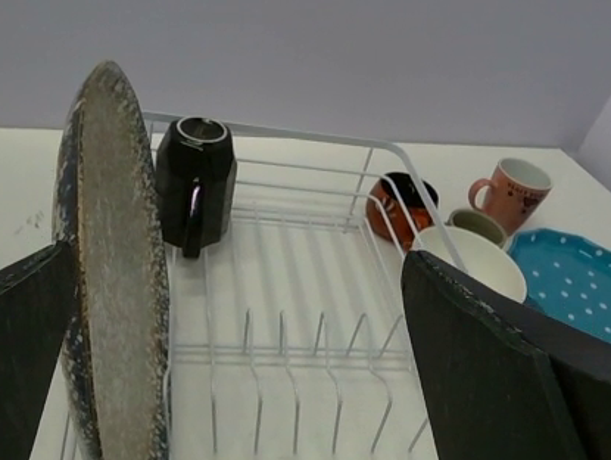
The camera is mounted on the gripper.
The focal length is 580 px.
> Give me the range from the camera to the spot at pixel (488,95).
approx. 891 mm
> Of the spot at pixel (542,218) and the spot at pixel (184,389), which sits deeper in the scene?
the spot at pixel (542,218)
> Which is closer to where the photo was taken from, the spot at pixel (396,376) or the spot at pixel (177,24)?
the spot at pixel (396,376)
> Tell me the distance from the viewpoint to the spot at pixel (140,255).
approx. 446 mm
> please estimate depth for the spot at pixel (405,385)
approx. 539 mm
